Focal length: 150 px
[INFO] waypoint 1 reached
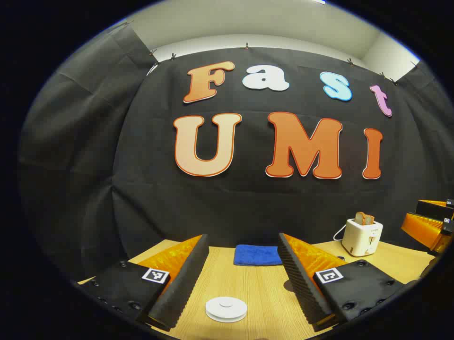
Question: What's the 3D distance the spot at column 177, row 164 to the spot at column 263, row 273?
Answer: 64 centimetres

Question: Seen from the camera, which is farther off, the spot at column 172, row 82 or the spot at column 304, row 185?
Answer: The spot at column 172, row 82

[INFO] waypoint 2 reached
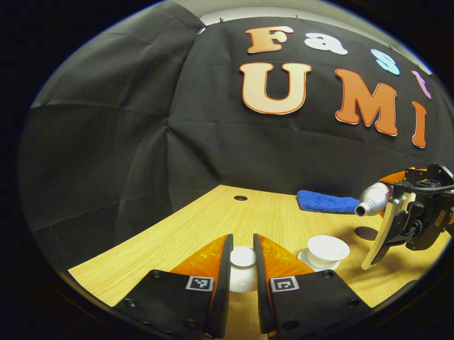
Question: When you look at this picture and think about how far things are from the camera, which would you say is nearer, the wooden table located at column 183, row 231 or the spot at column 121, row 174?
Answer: The wooden table located at column 183, row 231

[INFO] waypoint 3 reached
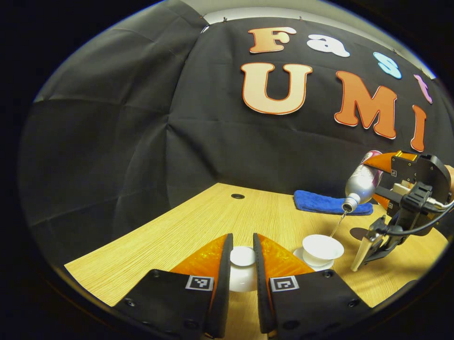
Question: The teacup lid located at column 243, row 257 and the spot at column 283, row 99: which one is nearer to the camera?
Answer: The teacup lid located at column 243, row 257

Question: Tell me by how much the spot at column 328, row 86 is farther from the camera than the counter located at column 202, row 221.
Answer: 10 centimetres

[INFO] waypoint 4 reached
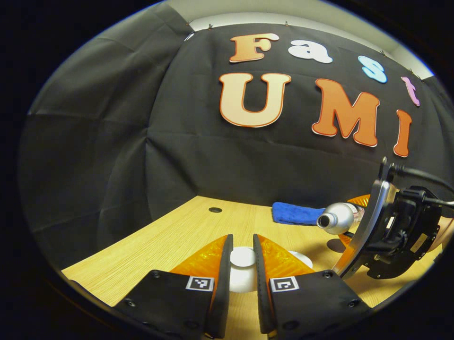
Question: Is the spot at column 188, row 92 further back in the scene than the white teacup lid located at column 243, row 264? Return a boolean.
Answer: True

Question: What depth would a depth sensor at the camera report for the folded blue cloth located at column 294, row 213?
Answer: 56 centimetres

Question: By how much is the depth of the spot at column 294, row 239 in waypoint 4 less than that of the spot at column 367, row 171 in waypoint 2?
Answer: 8 centimetres

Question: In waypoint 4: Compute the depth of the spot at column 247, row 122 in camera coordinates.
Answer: 63 centimetres

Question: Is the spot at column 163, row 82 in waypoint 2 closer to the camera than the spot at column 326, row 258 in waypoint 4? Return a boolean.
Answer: False

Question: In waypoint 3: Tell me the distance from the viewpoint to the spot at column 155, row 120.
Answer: 57 centimetres

